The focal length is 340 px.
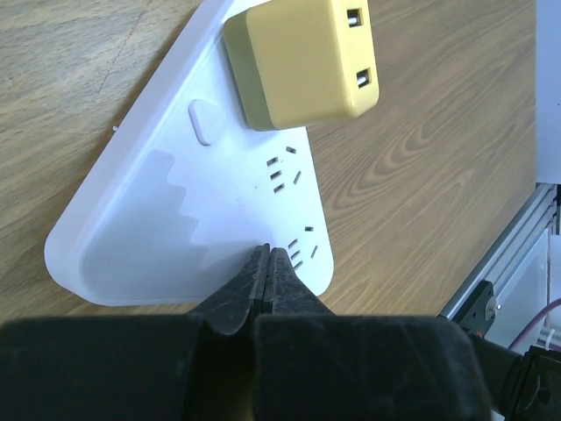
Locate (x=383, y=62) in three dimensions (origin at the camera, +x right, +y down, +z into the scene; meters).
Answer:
(0.060, -0.091, 0.202)

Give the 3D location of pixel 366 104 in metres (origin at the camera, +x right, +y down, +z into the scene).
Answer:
(0.026, -0.035, 0.108)

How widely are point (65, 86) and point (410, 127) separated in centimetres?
19.9

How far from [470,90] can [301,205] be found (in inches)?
7.90

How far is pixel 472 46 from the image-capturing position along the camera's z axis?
0.26m

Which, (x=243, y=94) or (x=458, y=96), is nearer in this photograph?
(x=243, y=94)

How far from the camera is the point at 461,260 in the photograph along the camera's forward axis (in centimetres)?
32.6

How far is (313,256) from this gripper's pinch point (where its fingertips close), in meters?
0.03

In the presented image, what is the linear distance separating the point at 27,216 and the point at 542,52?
43.9 cm

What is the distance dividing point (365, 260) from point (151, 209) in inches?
6.42

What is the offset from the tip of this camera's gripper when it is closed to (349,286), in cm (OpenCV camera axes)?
(5.0, 3.1, 7.8)

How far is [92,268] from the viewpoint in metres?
0.10

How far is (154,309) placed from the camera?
145 mm

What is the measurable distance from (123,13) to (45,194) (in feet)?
0.22

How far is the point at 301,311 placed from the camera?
0.260 ft

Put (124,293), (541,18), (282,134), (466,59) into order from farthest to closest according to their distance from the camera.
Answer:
(541,18), (466,59), (282,134), (124,293)

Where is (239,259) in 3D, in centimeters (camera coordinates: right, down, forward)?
(-1.7, 1.7, 13.6)

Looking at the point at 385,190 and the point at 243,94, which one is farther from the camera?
the point at 385,190

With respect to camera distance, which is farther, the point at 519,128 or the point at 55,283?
the point at 519,128

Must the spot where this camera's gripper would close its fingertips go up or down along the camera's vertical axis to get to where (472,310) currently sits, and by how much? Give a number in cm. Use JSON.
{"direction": "down", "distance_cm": 8.6}

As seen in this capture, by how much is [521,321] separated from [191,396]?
23.31 inches

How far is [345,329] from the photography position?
0.109 feet

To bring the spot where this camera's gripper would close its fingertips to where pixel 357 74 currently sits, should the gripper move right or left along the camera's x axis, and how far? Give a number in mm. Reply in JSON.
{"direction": "right", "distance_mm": 28}

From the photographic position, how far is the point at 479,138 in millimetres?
295

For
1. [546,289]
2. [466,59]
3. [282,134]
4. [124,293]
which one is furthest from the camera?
[546,289]

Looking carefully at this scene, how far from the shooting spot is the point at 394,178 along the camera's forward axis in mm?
232

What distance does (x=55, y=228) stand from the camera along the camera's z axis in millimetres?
102
